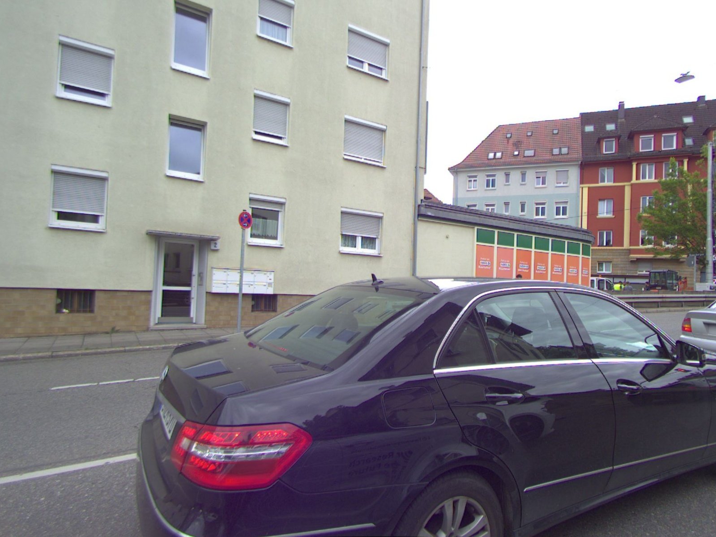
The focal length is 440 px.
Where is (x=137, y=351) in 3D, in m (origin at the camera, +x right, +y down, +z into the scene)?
(-4.28, 1.56, 8.73)

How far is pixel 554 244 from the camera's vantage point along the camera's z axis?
19.8 metres

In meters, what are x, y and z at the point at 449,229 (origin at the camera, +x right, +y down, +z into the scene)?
(3.49, -1.41, 16.61)

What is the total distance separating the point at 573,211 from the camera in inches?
1873

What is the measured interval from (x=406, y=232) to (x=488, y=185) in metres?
39.5

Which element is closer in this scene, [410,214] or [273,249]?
[273,249]

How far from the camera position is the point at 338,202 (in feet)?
46.3

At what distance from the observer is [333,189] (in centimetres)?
1403

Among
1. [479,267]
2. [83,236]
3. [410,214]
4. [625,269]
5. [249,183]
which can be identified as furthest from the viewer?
[625,269]

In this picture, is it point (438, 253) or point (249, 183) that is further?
point (438, 253)

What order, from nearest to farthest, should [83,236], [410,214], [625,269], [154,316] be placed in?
[83,236], [154,316], [410,214], [625,269]

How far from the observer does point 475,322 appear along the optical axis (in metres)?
3.47

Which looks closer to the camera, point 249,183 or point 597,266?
point 249,183

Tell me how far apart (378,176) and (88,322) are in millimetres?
9275

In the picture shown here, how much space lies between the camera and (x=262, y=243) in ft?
42.2

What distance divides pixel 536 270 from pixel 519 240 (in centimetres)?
166

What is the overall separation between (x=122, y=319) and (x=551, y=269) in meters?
16.9

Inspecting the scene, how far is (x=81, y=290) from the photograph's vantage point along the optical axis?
427 inches

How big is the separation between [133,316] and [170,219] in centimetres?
252

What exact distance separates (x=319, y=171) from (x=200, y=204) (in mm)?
3769

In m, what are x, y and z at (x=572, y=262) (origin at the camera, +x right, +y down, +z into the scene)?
(10.21, -0.25, 20.52)

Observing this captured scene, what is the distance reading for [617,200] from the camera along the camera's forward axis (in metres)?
46.0

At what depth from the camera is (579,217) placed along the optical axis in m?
47.4
